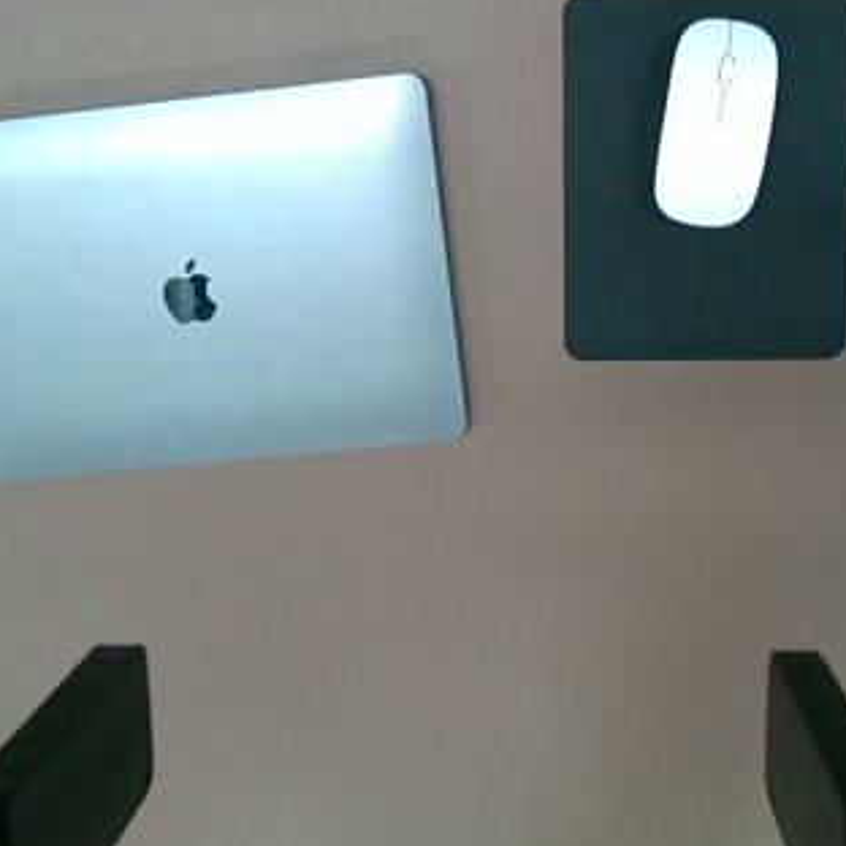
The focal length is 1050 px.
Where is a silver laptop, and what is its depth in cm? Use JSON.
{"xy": [204, 280], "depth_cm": 60.7}
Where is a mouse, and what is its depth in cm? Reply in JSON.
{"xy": [717, 126], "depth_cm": 56.7}
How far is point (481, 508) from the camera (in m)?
0.641
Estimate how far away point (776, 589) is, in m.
0.648
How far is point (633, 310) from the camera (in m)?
0.614
